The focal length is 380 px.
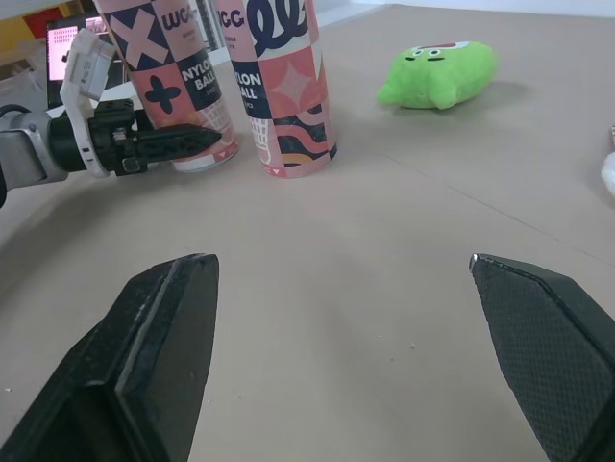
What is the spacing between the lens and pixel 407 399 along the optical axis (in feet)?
0.537

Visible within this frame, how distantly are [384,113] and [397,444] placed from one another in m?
0.330

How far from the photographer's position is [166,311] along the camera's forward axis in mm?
65

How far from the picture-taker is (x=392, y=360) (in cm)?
18.2

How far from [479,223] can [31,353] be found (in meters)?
0.300

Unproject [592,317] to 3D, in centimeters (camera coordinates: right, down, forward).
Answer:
(4.9, 1.5, 6.4)

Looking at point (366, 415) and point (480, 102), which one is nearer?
point (366, 415)

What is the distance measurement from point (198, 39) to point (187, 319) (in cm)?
32.7

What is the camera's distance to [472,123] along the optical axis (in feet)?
1.157

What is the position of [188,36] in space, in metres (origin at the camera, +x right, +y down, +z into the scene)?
(-0.103, -0.168, 0.319)

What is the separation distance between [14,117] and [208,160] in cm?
16.7

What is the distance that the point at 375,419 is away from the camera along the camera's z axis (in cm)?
16.1

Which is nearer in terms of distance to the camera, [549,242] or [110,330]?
[110,330]

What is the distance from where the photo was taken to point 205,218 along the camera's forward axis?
0.315m

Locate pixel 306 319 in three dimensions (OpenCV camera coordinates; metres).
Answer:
(-0.002, 0.048, 0.212)

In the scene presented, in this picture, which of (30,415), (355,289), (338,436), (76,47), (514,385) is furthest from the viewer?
(76,47)

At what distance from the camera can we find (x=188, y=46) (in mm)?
322

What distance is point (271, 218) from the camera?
0.298m

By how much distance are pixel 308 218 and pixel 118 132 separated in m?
0.189

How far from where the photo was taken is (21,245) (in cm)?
33.2

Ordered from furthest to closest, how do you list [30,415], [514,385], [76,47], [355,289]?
[76,47]
[355,289]
[514,385]
[30,415]

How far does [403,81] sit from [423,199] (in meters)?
0.145

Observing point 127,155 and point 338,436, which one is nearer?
point 338,436
